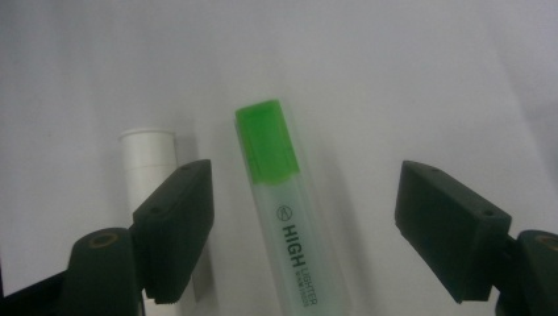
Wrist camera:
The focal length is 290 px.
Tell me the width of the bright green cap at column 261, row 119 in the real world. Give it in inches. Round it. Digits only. 1
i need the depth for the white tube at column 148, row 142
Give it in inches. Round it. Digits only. 5
